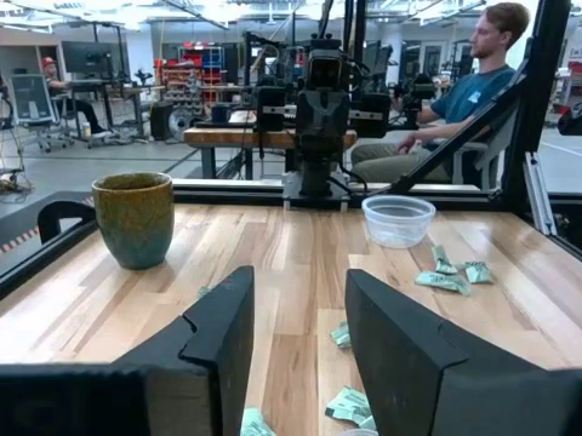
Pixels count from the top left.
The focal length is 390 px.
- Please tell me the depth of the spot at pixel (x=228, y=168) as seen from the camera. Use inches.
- 81.6in.
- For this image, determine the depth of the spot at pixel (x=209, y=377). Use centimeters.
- 6.1cm.
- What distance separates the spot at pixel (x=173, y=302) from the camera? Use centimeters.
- 44.7cm.
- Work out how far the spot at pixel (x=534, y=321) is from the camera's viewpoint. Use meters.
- 0.424m.
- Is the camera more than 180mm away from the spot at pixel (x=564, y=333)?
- Yes.
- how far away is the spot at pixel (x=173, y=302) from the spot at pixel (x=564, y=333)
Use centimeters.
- 41.3cm.
